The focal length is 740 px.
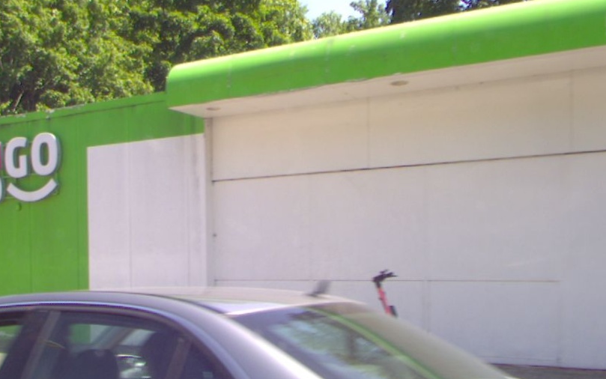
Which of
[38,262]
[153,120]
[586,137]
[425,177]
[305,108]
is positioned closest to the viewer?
[586,137]

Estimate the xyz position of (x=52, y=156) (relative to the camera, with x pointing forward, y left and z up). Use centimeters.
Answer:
(1192, 415, 53)

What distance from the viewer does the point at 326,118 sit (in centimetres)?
1023

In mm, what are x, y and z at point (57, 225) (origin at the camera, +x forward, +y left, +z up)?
(12003, 4138, -579)

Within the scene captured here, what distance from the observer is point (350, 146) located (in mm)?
10053

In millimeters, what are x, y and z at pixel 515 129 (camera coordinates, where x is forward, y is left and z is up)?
(9148, -2493, 659)

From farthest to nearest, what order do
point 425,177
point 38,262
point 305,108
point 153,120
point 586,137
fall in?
point 38,262 → point 153,120 → point 305,108 → point 425,177 → point 586,137

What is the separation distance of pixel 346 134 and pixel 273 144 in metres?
1.10

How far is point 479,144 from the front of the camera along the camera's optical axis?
30.5 ft

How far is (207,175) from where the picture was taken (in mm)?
10808

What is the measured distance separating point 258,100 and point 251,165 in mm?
1267

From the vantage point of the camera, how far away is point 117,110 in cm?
1157

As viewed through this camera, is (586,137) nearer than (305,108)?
Yes

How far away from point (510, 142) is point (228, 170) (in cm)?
395

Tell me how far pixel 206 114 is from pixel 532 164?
14.8 feet

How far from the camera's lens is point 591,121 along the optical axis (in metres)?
8.80

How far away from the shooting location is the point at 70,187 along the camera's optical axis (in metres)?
11.9

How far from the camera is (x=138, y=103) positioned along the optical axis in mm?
11374

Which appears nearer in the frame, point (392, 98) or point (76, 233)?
point (392, 98)

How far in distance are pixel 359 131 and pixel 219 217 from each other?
2456 millimetres

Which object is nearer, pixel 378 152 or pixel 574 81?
pixel 574 81

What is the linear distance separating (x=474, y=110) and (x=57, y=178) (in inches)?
267

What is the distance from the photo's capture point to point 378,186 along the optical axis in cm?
987
